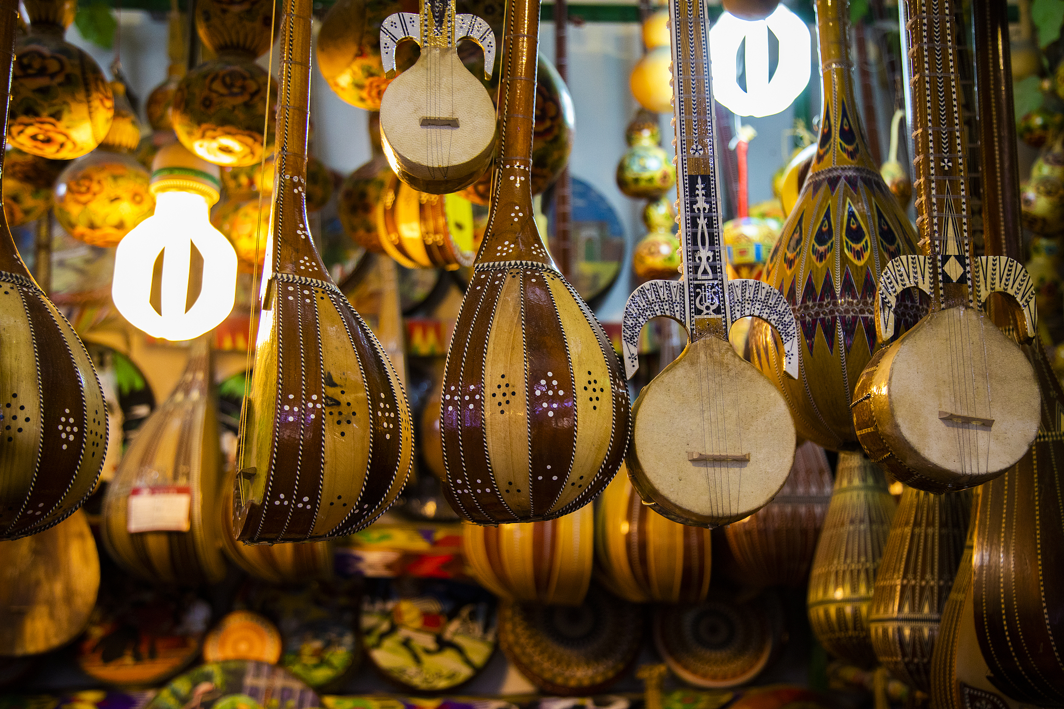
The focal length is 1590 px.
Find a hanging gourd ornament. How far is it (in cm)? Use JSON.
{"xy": [106, 184], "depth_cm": 170.2}
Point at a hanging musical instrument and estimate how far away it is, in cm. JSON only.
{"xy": [172, 487], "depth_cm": 195.5}
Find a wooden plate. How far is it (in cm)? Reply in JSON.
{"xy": [572, 641], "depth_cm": 209.4}
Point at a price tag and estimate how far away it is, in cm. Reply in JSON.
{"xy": [159, 508], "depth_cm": 193.1}
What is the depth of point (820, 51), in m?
1.521
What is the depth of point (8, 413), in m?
1.215
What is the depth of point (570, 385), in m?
1.265
